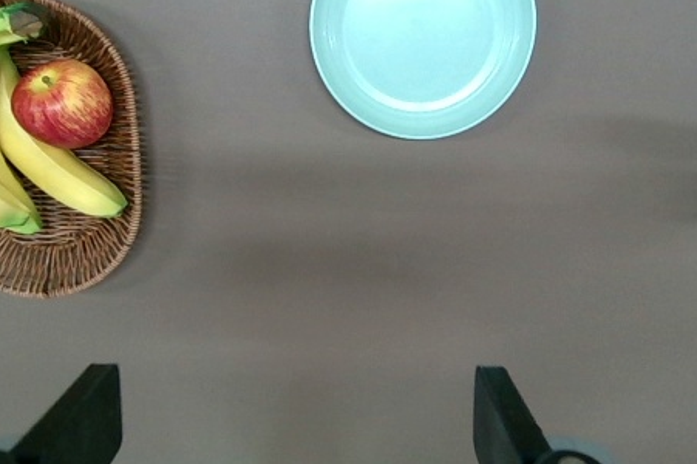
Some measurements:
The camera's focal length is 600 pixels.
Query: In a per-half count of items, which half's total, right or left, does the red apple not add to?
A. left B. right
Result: B
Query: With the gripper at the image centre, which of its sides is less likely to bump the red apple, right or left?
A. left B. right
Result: B
